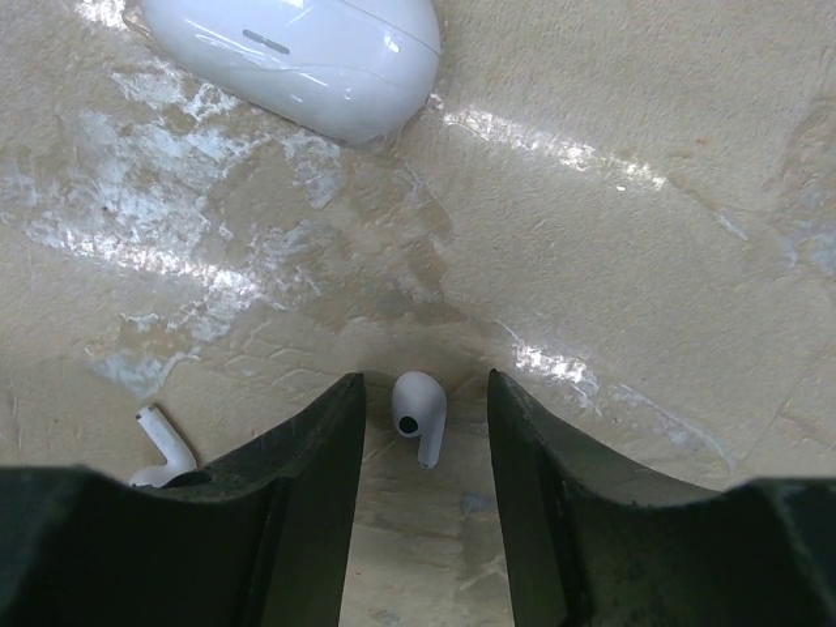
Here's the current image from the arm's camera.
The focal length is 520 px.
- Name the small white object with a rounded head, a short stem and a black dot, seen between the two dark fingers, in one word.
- Earbud
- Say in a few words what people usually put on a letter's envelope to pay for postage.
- A postage stamp
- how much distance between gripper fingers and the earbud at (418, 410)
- 0.9 centimetres.
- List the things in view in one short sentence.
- Two white earbuds, a glossy white rounded object and two dark gripper fingers are in view over a shiny tan surface.
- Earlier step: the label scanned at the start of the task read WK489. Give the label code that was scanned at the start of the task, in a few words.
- WK489
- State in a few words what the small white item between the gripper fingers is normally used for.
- Listening to audio
